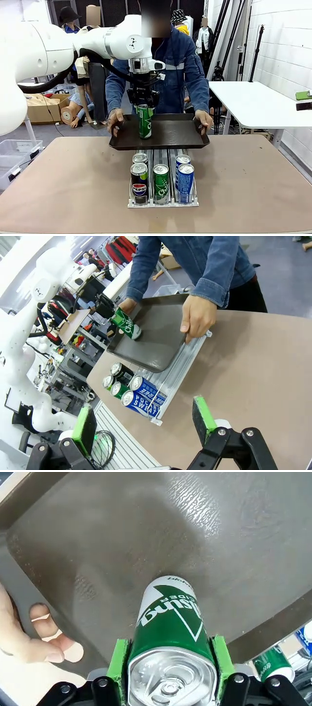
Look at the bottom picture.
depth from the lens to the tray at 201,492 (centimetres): 22
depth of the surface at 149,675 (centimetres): 12
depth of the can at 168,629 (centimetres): 13
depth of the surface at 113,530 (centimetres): 23
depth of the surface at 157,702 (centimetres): 12
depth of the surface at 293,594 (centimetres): 26
